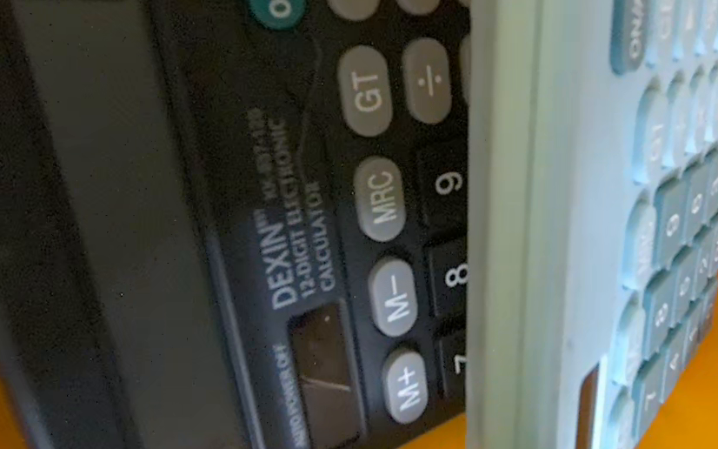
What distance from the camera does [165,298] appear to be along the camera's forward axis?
0.107 m

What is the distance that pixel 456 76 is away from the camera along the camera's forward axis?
123 millimetres

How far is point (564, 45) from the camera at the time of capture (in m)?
0.059

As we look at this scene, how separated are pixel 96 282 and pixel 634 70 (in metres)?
0.091

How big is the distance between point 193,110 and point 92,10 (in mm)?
19

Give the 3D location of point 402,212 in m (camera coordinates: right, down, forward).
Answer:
(0.010, -0.003, 0.125)

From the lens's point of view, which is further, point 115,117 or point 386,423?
point 386,423

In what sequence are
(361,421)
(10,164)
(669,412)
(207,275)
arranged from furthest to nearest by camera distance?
1. (669,412)
2. (361,421)
3. (207,275)
4. (10,164)

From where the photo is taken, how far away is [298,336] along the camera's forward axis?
12.3cm

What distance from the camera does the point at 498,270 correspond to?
69mm

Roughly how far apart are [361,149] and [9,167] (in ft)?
0.179

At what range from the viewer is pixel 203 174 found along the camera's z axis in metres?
0.106

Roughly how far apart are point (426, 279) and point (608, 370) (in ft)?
0.146

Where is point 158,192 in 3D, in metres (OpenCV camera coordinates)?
(-0.030, -0.005, 0.103)

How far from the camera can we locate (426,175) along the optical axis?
0.125 m

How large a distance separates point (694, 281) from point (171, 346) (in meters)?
0.123

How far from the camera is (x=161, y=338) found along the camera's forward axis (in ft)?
0.353

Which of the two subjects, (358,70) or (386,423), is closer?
(358,70)

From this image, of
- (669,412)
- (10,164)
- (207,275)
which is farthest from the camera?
(669,412)

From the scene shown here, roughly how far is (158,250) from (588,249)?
0.069 metres

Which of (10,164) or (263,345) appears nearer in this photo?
(10,164)

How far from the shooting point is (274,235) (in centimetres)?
11.5

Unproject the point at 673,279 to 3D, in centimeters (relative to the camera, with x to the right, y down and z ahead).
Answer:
(7.3, 1.2, 12.3)
